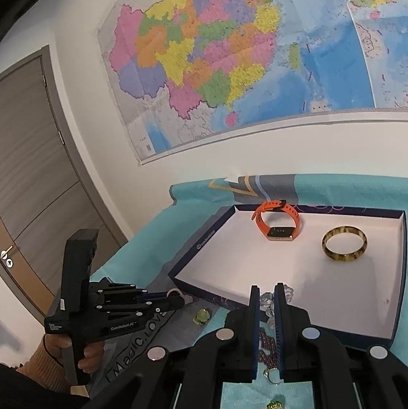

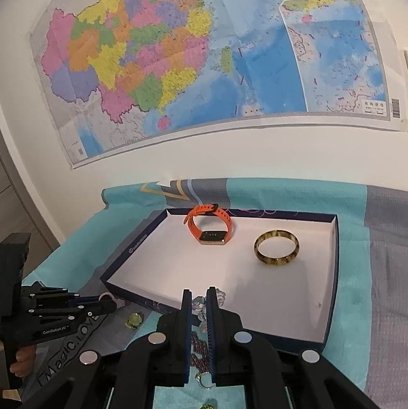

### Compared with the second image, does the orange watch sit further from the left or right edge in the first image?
left

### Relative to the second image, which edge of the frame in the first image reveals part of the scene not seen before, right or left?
left

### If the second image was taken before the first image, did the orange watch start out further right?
no

